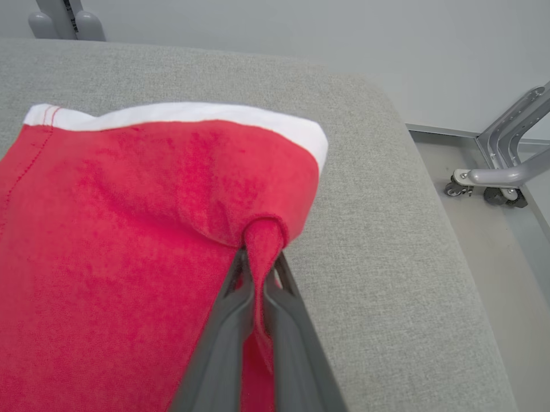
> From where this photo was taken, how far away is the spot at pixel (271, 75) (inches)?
Its depth is about 11.9 inches.
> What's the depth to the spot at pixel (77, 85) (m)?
I'd estimate 0.232 metres.
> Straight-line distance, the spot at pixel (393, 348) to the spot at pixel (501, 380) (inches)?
Straight line: 3.6 inches.
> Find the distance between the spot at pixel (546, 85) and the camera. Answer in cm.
Estimated at 71.1 centimetres.
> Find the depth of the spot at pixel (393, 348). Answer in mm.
Around 177 millimetres.
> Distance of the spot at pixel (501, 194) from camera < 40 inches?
Yes
